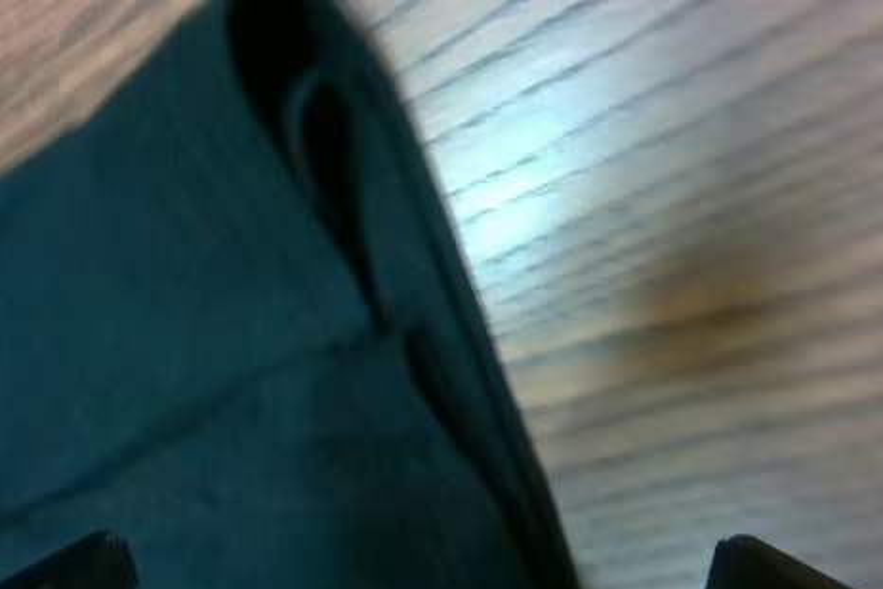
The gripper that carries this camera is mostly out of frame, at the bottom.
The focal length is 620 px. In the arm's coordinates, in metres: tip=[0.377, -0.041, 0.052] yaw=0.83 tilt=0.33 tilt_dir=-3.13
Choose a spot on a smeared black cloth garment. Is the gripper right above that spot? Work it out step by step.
Smeared black cloth garment: at (155, 351)
Spot straight below the gripper: (475, 441)
Gap right in the image ≈ -0.088 m
Gap up in the image ≈ 0.017 m
Image right, in the arm's axes = (cos(yaw), sin(yaw)) = (cos(0.83), sin(0.83)) = (0.675, 0.738)
Image up, in the arm's axes = (-sin(yaw), cos(yaw)) = (-0.738, 0.675)
Move = gap right × image right + gap up × image up = -0.088 × (0.675, 0.738) + 0.017 × (-0.738, 0.675) = (-0.072, -0.053) m
Target = tip + move = (0.377, -0.041) + (-0.072, -0.053) = (0.305, -0.094) m
Distance to move = √((-0.072)² + (-0.053)²) = 0.089 m
Lined up (within 0.02 m)? 0.089 ≥ 0.02, so no
